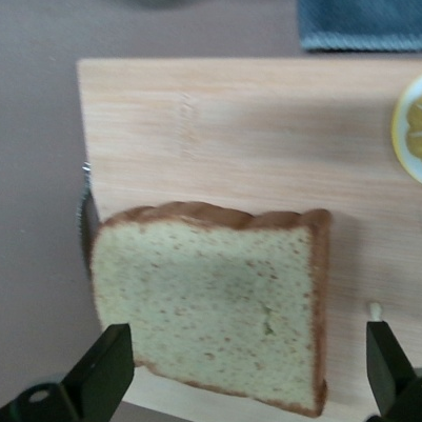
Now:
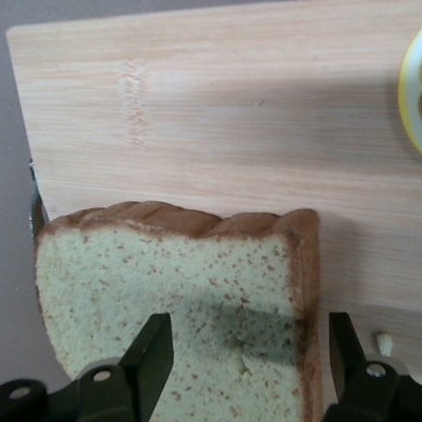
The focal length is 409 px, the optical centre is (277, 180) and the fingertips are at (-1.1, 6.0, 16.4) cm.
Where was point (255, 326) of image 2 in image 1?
[280, 296]
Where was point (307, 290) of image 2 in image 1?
[323, 268]
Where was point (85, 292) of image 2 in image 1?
[137, 273]
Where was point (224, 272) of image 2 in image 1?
[259, 255]
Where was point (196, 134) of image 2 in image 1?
[236, 150]
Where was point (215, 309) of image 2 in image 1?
[249, 284]
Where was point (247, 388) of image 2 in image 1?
[270, 346]
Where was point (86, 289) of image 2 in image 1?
[138, 271]
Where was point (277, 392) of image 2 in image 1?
[294, 347]
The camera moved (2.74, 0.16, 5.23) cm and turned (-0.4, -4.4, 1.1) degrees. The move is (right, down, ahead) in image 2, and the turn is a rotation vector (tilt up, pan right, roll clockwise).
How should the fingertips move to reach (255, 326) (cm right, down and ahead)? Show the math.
Same point in image 1: (280, 296)
Lens distortion: small
Corrected for the turn = (280, 296) rotated by (0.4, 4.4, -1.1) degrees = (314, 293)
Shift in x = 314 - 255 = 59 px
Pixels from centre = 314 - 277 = 37 px
Depth = (focal length * move right - pixels from centre * move ahead) / shift = (409 * 2.74 - 37 * 5.23) / 59 = (1120.66 - 193.51) / 59 = 927.15 / 59 = 15.7 cm
Right of the camera = (x - centre x) * depth / focal length = (255 - 277) * 15.7 / 409 = -0.8 cm
Down from the camera = (y - centre y) * depth / focal length = (326 - 180) * 15.7 / 409 = 5.6 cm
Offset = (right, down, depth) - fingertips = (-0.8, 5.6, 15.7) - (-1.1, 6.0, 16.4) = (0.3, -0.4, -0.7) cm
If I closed now, would that point be between the fingertips? yes
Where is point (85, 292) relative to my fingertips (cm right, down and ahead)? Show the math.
Same point in image 1: (137, 273)
Lens distortion: small
Corrected for the turn = (137, 273) rotated by (0.4, 4.4, -1.1) degrees = (173, 270)
Shift in x = 173 - 85 = 88 px
Pixels from centre = 173 - 277 = -104 px
Depth = (focal length * move right - pixels from centre * move ahead) / shift = (409 * 2.74 - (-104) * 5.23) / 88 = (1120.66 - (-543.92)) / 88 = 1664.58 / 88 = 18.9 cm
Right of the camera = (x - centre x) * depth / focal length = (85 - 277) * 18.9 / 409 = -8.9 cm
Down from the camera = (y - centre y) * depth / focal length = (292 - 180) * 18.9 / 409 = 5.2 cm
Offset = (right, down, depth) - fingertips = (-8.9, 5.2, 18.9) - (-1.1, 6.0, 16.4) = (-7.8, -0.8, 2.5) cm
If I closed now, would that point be between the fingertips? no
